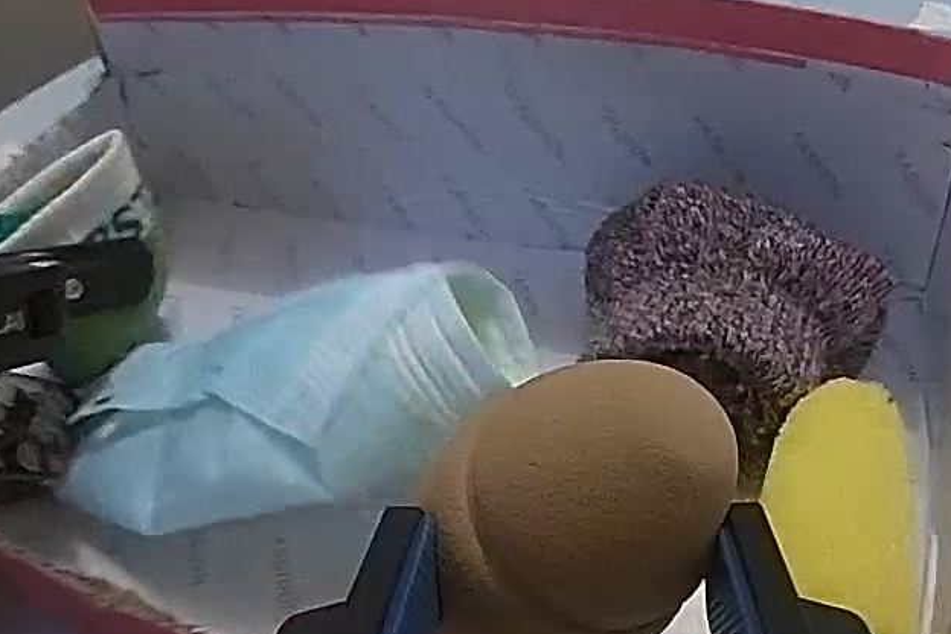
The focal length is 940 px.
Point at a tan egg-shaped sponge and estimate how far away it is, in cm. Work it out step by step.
Location: (581, 494)
Opposite edges: (437, 536), (731, 502)
Span in the image = sqrt((731 - 437)^2 + (536 - 502)^2) = 296 px
Real span: about 3.7 cm
Depth = focal length * real span / span in the image = 940 * 3.7 / 296 = 11.8 cm
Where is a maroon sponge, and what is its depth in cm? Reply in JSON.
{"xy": [709, 281], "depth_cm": 21.3}
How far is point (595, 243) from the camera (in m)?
0.253
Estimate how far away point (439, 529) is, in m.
0.116
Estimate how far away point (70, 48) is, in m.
1.218
